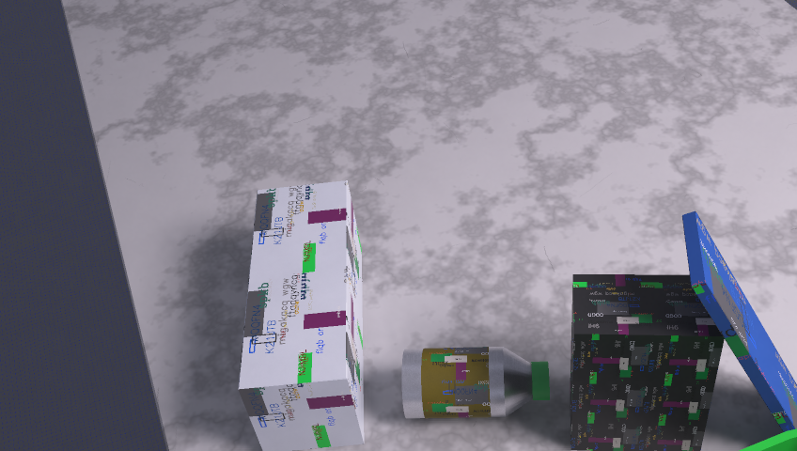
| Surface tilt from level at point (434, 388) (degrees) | 43 deg |
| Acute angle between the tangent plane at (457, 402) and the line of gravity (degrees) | 21 deg |
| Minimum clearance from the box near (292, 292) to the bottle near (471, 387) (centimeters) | 3.5 centimeters |
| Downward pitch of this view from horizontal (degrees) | 46 deg |
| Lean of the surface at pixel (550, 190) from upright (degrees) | 90 deg |
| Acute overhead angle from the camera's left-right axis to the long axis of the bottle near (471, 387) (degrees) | 3 deg |
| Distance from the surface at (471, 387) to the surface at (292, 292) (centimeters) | 15.8 centimeters |
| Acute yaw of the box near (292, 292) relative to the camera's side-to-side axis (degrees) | 88 deg |
